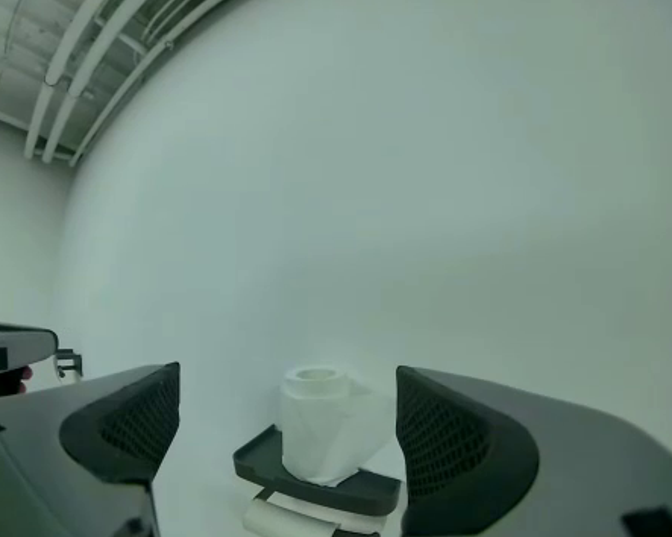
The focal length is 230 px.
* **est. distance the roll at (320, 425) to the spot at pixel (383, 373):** 8.6 cm
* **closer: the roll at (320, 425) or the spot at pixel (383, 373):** the roll at (320, 425)
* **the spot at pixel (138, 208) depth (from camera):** 47.5 cm
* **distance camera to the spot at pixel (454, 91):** 26.3 cm
